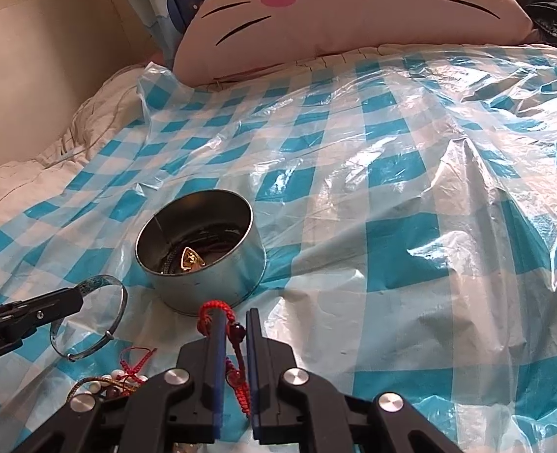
Input: please estimate depth for the spot at pixel 99,264
(in millimetres)
Output: About 299 millimeters.
Input: distance from the spot at pixel 422,210 to the spot at pixel 99,264, in millimetres?
Output: 328 millimeters
Input: I'd like the distance from the camera to the spot at pixel 449,81. (in millimetres)
Output: About 456 millimeters from the camera.
